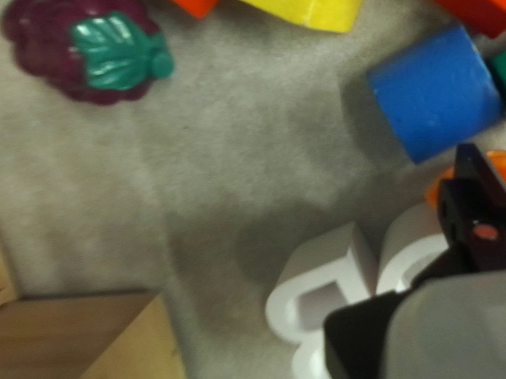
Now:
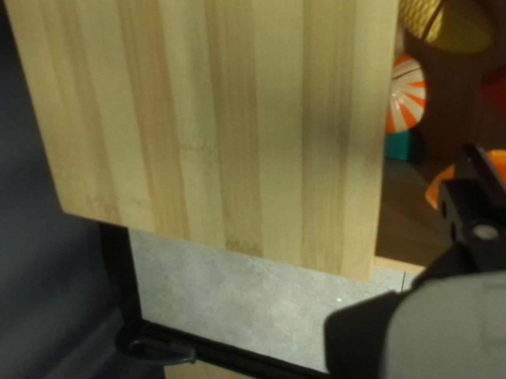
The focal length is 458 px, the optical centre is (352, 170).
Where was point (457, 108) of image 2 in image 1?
out of view
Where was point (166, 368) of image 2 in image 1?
out of view
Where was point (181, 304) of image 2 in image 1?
out of view
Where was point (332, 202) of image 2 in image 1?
out of view
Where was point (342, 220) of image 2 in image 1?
out of view
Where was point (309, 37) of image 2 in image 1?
out of view
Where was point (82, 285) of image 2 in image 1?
out of view
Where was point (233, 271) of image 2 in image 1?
out of view
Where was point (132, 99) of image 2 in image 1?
out of view
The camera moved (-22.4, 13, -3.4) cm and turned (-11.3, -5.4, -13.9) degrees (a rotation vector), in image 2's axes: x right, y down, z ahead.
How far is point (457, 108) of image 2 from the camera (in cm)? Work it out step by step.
Match in image 1: out of view, so can't triangulate
Depth ~ 34.4 cm
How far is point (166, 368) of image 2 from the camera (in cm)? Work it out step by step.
Match in image 1: out of view, so can't triangulate
Depth ~ 60.5 cm
